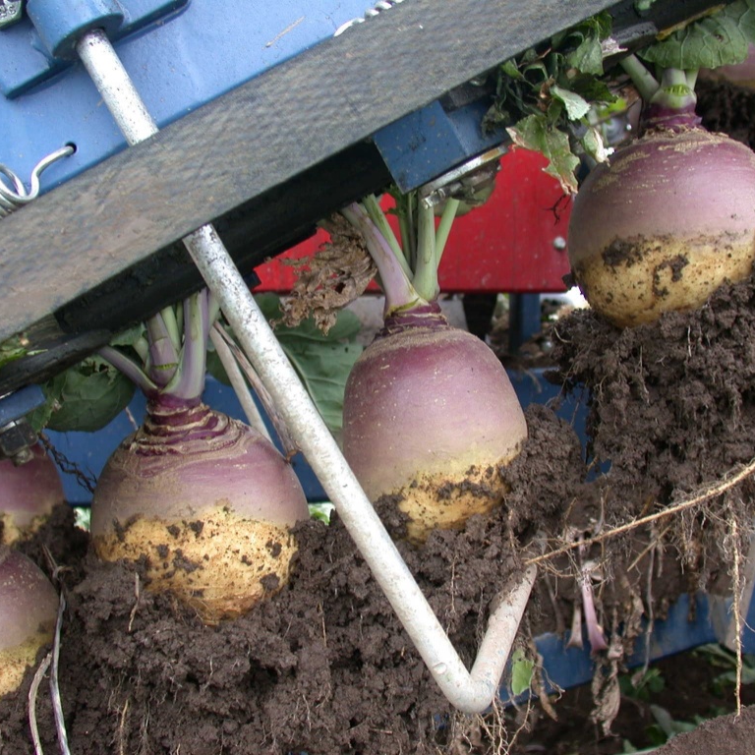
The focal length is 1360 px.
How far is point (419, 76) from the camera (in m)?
0.646
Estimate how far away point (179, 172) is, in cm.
62.0
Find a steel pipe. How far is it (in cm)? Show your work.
Location: (319, 433)
Edges: (77, 45), (490, 705)
Size in the image = √((490 - 77)² + (705 - 45)²) = 779 px
Physical size ≈ 37.2 cm
Distance = focal length · physical size / size in the image = 1360 · 37.2 / 779 = 64.9 cm
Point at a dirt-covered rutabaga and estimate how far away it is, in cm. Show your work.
Location: (427, 388)
Edges: (400, 199), (448, 528)
Size in the image = √((448 - 400)² + (528 - 199)²) = 332 px
Physical size ≈ 19.0 cm
Distance = focal length · physical size / size in the image = 1360 · 19.0 / 332 = 77.8 cm
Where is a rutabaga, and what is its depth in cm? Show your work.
Location: (197, 485)
Edges: (154, 319), (230, 617)
Size in the image = √((230 - 154)² + (617 - 319)²) = 308 px
Physical size ≈ 17.3 cm
Distance = focal length · physical size / size in the image = 1360 · 17.3 / 308 = 76.4 cm
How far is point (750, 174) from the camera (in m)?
0.795
